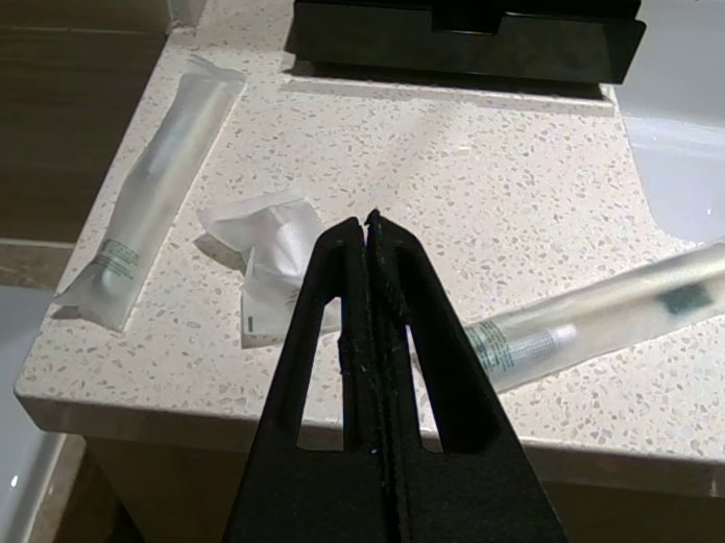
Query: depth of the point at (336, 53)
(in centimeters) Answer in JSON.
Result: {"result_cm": 44.4}
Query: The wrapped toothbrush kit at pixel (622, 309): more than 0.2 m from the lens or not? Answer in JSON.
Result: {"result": true}
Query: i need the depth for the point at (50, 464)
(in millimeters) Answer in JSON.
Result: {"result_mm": 533}
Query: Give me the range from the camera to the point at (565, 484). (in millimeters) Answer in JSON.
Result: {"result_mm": 329}
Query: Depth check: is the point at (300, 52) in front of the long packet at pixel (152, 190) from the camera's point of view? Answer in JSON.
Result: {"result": false}
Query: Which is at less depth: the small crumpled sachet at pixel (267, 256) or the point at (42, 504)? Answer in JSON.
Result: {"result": "small crumpled sachet at pixel (267, 256)"}
